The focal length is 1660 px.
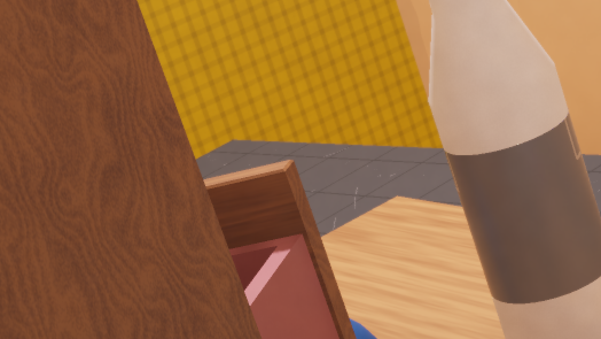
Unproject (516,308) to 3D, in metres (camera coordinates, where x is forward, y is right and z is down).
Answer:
(0.762, 0.100, 0.064)

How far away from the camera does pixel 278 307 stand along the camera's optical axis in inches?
24.63

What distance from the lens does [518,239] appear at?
0.746 m

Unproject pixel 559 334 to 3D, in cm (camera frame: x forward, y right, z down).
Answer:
(75.8, 11.9, 7.6)

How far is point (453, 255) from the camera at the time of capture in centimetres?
96.2

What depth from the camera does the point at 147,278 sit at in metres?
0.494

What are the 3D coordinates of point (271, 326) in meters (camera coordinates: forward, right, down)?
(0.616, -0.011, 0.058)

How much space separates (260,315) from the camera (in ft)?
2.002

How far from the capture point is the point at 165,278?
50.4cm

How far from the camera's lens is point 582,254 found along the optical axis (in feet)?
2.462

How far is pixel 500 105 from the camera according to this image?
726mm

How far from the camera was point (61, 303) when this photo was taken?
0.447 metres
